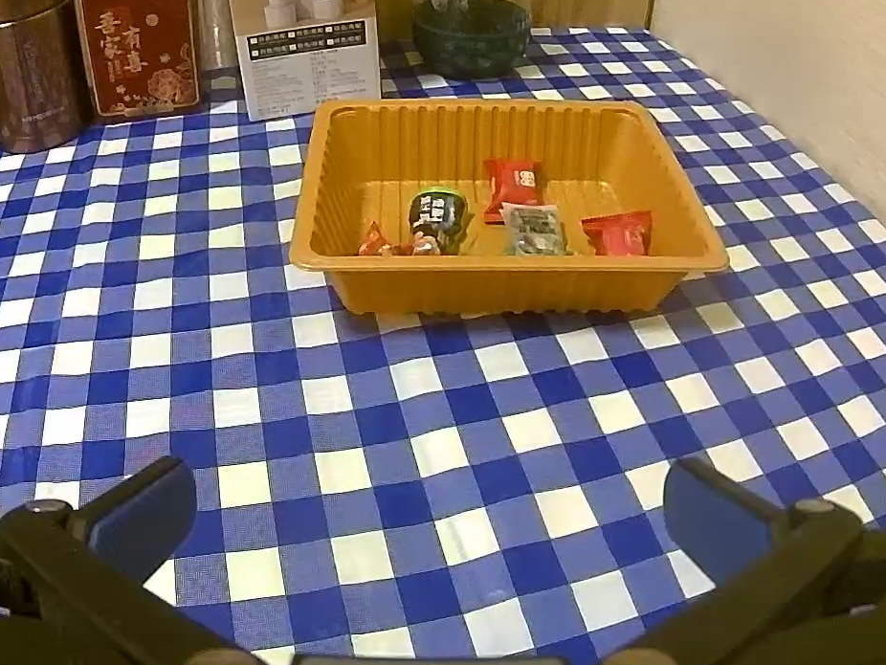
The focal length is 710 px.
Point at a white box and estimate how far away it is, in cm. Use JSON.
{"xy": [302, 6], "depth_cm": 60.1}
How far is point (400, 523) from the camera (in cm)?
35.7
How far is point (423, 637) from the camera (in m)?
0.31
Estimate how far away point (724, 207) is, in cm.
57.5
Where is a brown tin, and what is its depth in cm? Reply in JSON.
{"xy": [22, 44], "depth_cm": 54.9}
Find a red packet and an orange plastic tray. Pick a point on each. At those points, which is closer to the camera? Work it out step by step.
Red packet: at (515, 183), depth ≈ 54.6 cm
Orange plastic tray: at (355, 288), depth ≈ 44.2 cm
Compare the depths: 44.2 < 54.6
Closer: orange plastic tray
